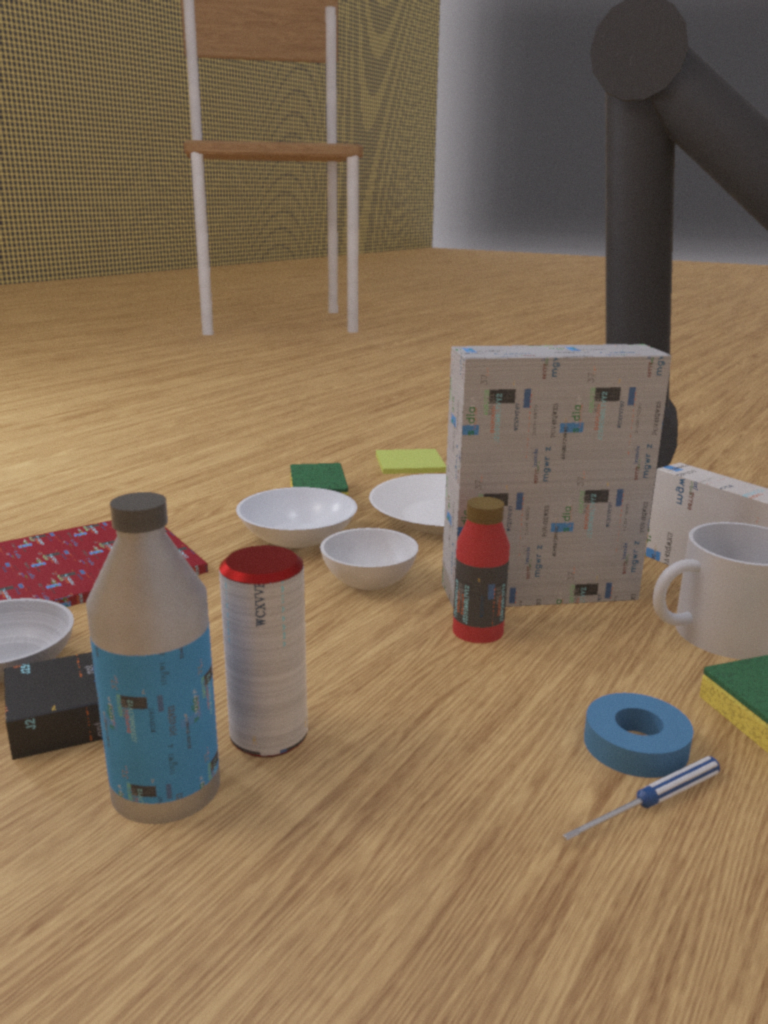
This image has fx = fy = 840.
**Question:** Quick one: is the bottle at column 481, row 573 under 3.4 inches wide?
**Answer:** yep

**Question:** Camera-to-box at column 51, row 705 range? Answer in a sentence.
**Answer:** The camera sees the box at column 51, row 705 at a depth of 21.9 inches.

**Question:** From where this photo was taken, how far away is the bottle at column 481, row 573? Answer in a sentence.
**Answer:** In camera coordinates, the bottle at column 481, row 573 has a depth of 26.7 inches.

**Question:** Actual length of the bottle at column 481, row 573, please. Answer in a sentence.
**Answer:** The true length of the bottle at column 481, row 573, not its pixel size, is 4.8 inches.

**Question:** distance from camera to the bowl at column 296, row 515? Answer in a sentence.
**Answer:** The bowl at column 296, row 515 has a depth from the camera of 37.2 inches.

